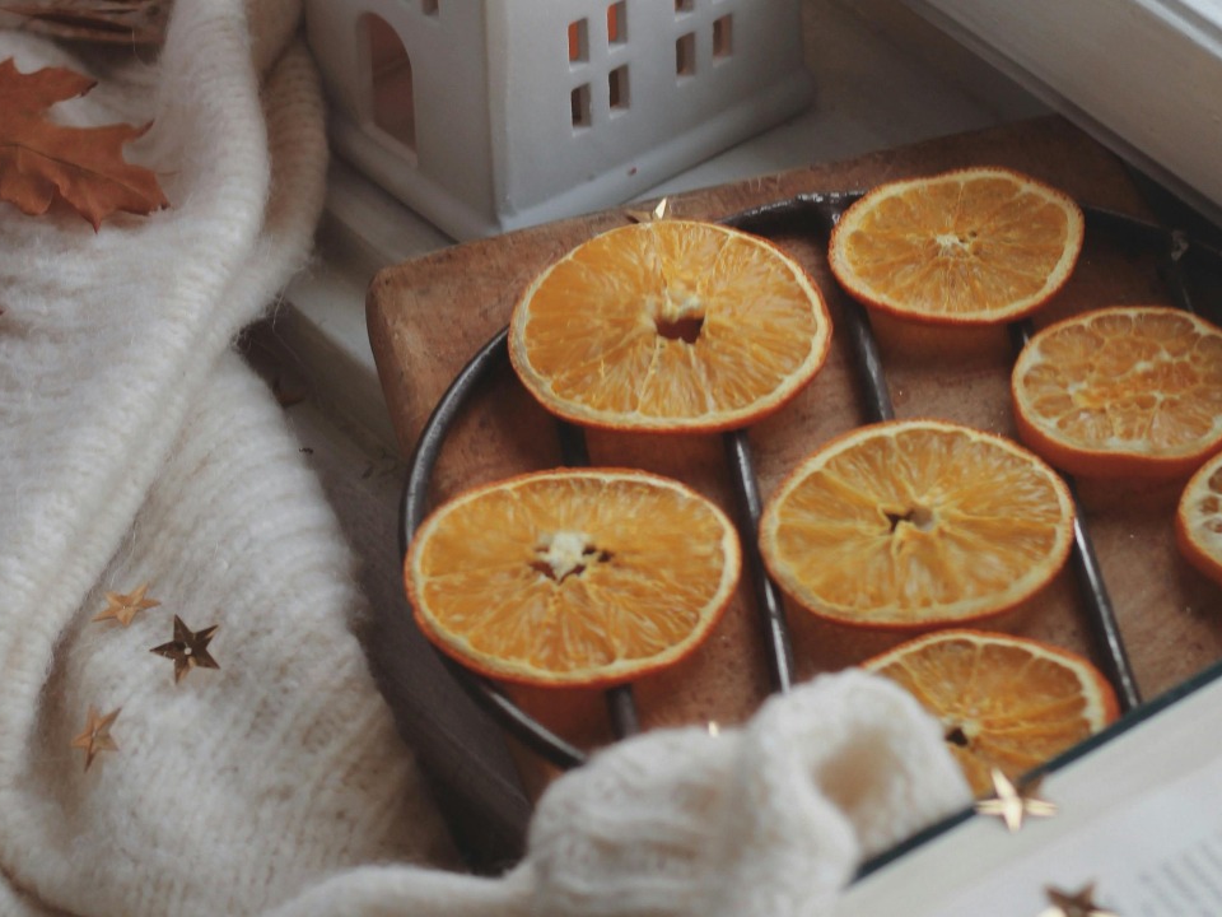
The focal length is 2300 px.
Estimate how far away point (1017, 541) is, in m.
0.439
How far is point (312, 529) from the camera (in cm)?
51.0
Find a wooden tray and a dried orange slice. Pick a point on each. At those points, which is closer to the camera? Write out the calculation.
Wooden tray: pixel (920, 385), depth ≈ 48.5 cm
Dried orange slice: pixel (572, 576), depth ≈ 44.0 cm
Compare the depths: 44.0 < 48.5
Closer: dried orange slice
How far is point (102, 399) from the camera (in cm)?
49.9
